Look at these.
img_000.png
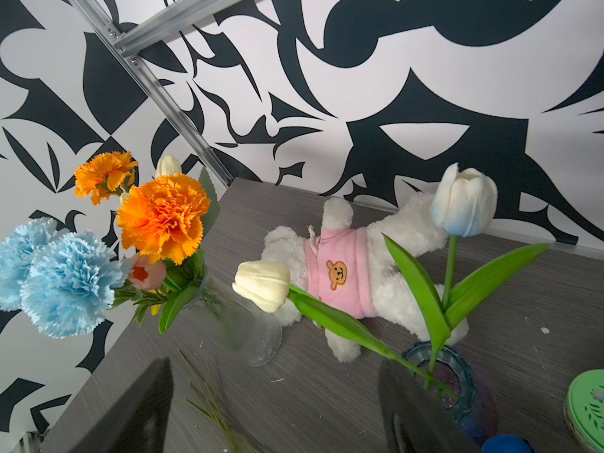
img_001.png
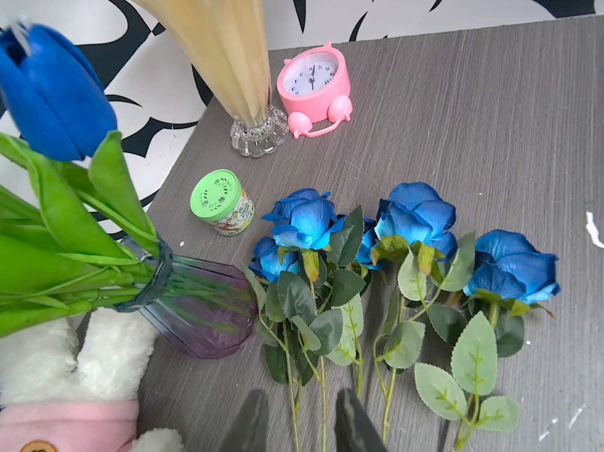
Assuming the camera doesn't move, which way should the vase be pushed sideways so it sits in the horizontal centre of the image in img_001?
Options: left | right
right
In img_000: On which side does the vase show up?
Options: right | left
right
